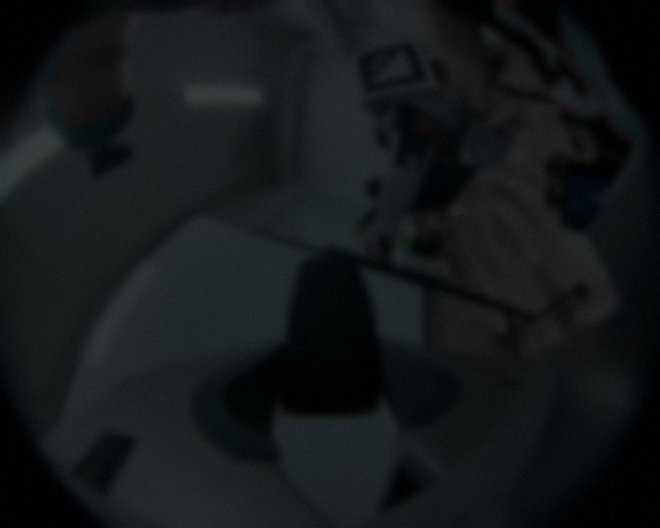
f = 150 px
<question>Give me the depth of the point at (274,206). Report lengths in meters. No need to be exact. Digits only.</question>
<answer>2.5</answer>
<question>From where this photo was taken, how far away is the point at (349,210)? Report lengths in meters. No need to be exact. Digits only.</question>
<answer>2.8</answer>
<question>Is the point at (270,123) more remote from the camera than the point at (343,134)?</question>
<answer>no</answer>
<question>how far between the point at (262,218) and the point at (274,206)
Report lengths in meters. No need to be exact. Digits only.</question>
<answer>0.4</answer>
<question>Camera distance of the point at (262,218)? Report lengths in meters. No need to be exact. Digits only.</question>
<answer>2.3</answer>
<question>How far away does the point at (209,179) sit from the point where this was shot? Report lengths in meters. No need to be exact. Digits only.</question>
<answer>1.9</answer>
